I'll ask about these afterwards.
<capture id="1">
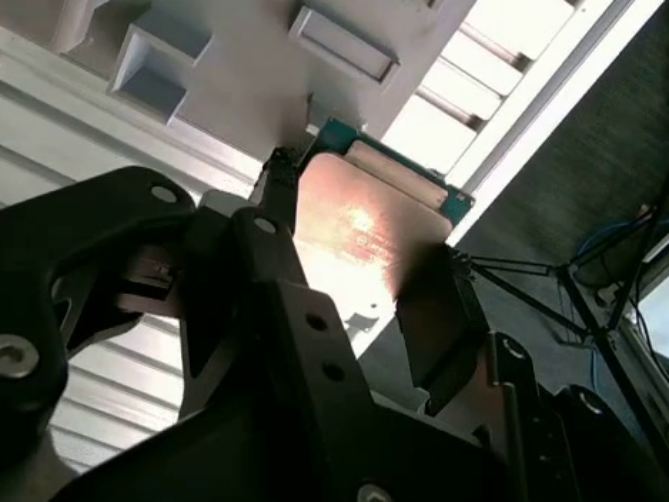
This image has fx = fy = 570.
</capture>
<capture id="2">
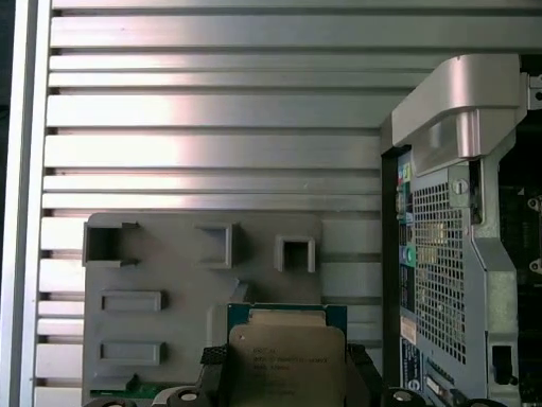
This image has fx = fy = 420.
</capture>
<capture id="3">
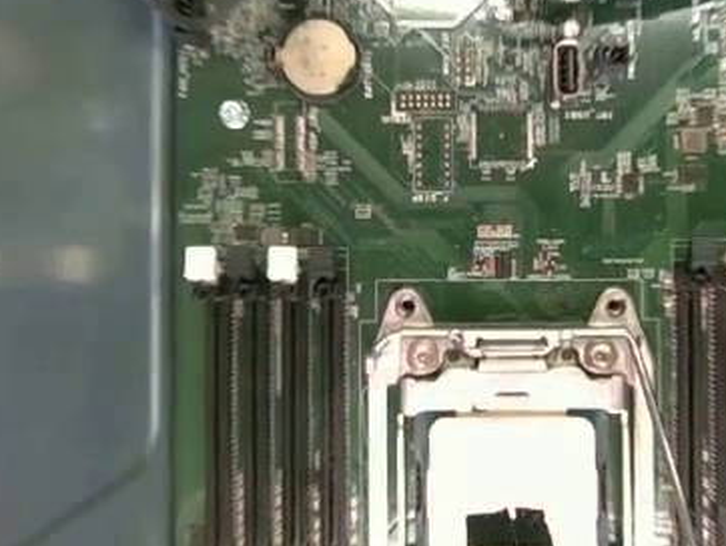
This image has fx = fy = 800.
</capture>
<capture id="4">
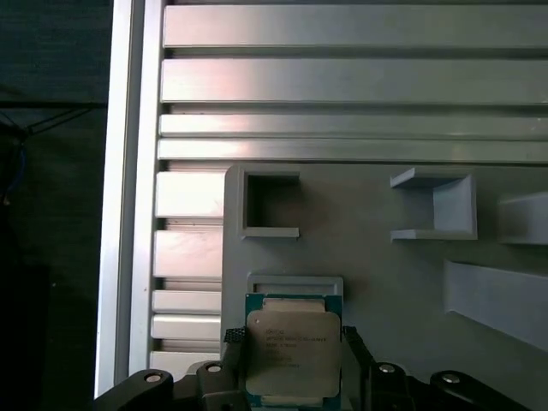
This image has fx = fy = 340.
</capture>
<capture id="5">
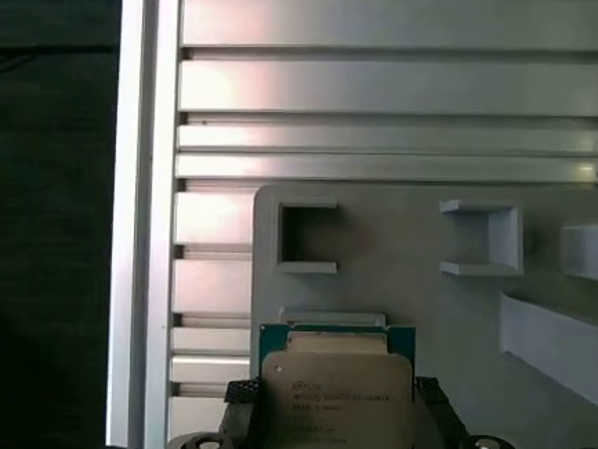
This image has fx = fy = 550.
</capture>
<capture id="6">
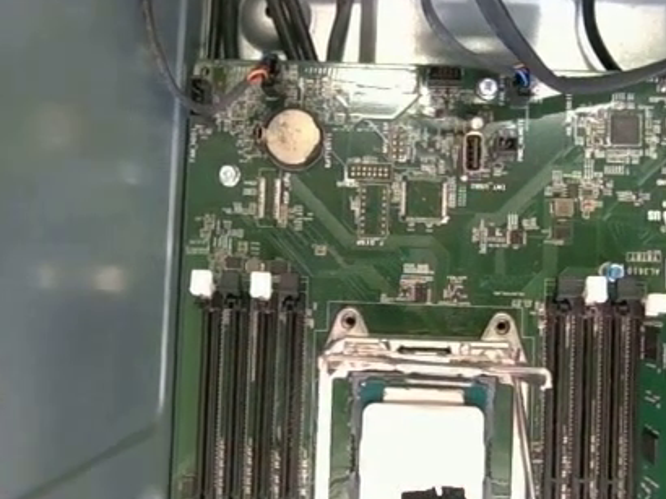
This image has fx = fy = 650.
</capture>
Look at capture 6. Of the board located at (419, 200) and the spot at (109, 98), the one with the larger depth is the board located at (419, 200).
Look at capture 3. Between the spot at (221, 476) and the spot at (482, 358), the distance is 7.5cm.
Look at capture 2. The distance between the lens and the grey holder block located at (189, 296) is 38.6cm.
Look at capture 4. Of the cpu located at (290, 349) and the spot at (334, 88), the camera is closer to the cpu located at (290, 349).
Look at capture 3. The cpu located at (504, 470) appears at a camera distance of 20.4cm.
